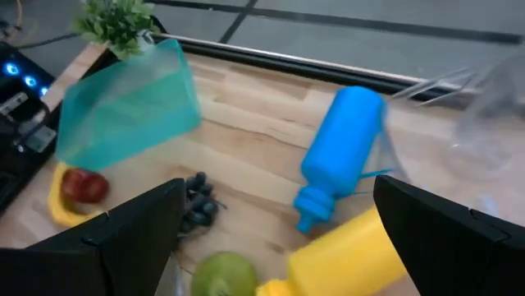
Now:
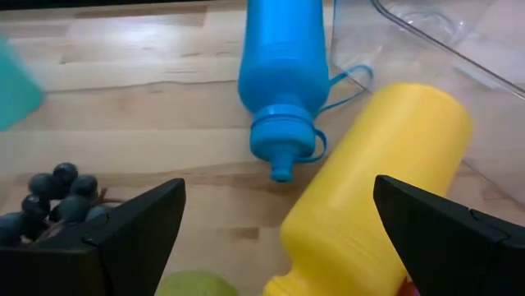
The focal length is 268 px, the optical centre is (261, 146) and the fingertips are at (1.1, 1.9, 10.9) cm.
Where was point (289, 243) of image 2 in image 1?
[288, 267]
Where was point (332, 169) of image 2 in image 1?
[324, 240]
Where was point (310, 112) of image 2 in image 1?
[334, 198]
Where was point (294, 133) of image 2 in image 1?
[314, 210]
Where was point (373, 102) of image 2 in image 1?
[364, 214]
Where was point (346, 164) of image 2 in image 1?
[331, 241]
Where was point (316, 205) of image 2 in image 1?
[305, 255]
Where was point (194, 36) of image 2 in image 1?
[295, 106]
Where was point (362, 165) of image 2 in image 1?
[334, 247]
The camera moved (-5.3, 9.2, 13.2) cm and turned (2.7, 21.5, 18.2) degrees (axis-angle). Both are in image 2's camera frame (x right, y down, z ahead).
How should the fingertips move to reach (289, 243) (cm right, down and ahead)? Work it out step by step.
In image 1: (288, 267)
Lens distortion: small
Corrected for the turn = (288, 267) rotated by (-2.7, -21.5, -18.2) degrees = (227, 284)
Shift in x = 227 - 289 = -62 px
Pixels from centre = 227 - 261 = -34 px
Depth = (focal length · move right - pixels from centre · move ahead) / shift = (268 · (-5.3) - (-34) · 13.2) / (-62) = (-1420.4 - (-448.8)) / (-62) = -971.6 / (-62) = 15.7 cm
Right of the camera = (x - centre x) · depth / focal length = (289 - 261) · 15.7 / 268 = 1.6 cm
Down from the camera = (y - centre y) · depth / focal length = (243 - 146) · 15.7 / 268 = 5.7 cm
From the fingertips = (right, down, depth) - fingertips = (1.6, 5.7, 15.7) - (1.1, 1.9, 10.9) = (0.5, 3.8, 4.8) cm
Between the fingers? no
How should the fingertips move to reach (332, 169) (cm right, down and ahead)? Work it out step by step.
In image 1: (324, 240)
Lens distortion: small
Corrected for the turn = (324, 240) rotated by (-2.7, -21.5, -18.2) degrees = (252, 242)
Shift in x = 252 - 332 = -80 px
Pixels from centre = 252 - 261 = -9 px
Depth = (focal length · move right - pixels from centre · move ahead) / shift = (268 · (-5.3) - (-9) · 13.2) / (-80) = (-1420.4 - (-118.8)) / (-80) = -1301.6 / (-80) = 16.3 cm
Right of the camera = (x - centre x) · depth / focal length = (332 - 261) · 16.3 / 268 = 4.3 cm
Down from the camera = (y - centre y) · depth / focal length = (169 - 146) · 16.3 / 268 = 1.4 cm
From the fingertips = (right, down, depth) - fingertips = (4.3, 1.4, 16.3) - (1.1, 1.9, 10.9) = (3.2, -0.5, 5.4) cm
Between the fingers? no
